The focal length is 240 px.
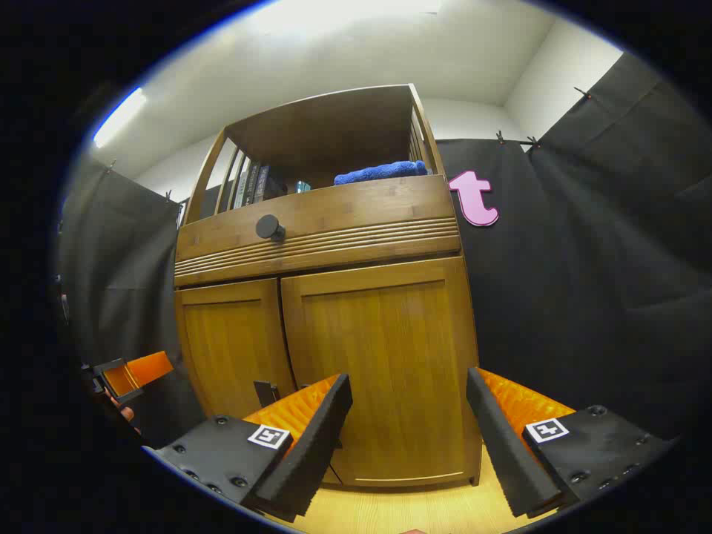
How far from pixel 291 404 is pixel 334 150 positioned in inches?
32.88

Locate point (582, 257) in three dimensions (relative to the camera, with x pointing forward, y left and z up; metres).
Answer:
(0.584, -0.830, 0.048)

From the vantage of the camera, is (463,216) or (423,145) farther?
(463,216)

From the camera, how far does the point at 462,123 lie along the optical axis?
1.480 metres

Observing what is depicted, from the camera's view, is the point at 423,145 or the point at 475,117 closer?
the point at 423,145

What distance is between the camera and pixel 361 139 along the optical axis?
0.677 meters

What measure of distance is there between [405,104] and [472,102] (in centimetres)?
184.2

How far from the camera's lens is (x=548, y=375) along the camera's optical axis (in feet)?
2.035

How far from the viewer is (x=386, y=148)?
0.708 metres

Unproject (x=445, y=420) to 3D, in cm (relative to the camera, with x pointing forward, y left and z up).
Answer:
(27.4, -12.3, -26.9)

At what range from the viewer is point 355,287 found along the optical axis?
1.096 ft

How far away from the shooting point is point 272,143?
698mm

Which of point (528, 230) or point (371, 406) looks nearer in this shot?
point (371, 406)

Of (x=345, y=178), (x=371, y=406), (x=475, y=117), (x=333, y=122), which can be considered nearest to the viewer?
(x=371, y=406)

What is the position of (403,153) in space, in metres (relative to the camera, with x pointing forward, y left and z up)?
(0.723, -0.146, 0.444)

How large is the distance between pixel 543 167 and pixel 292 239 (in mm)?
1133

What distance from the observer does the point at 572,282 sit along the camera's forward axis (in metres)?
0.631

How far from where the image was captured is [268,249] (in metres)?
0.382

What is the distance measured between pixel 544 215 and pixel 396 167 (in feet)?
2.548

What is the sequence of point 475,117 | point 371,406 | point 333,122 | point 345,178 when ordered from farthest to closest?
point 475,117 > point 333,122 > point 345,178 > point 371,406

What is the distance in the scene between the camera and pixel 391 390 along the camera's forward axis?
301mm

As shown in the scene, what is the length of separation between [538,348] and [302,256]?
90.6cm

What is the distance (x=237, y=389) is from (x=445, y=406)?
37.7 centimetres
